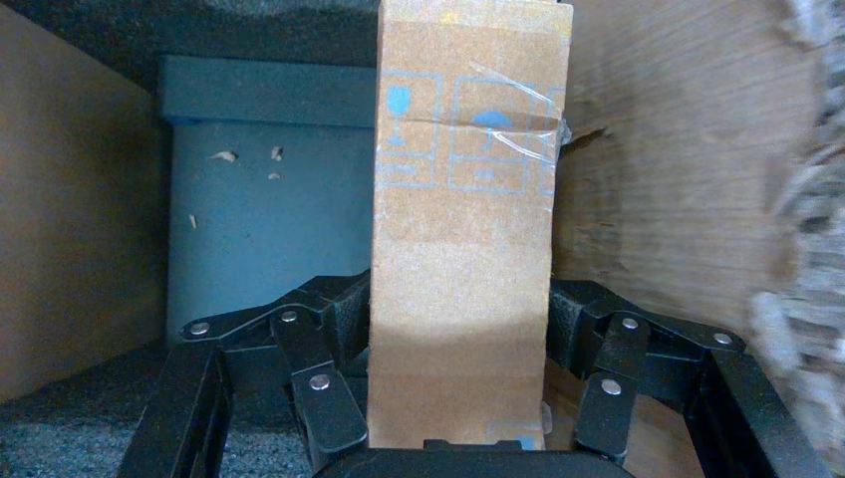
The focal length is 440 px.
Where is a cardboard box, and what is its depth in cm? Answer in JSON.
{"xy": [462, 228], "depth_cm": 12.0}
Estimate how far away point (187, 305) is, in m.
0.32
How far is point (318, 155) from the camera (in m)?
0.31
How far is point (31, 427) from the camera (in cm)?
20.7
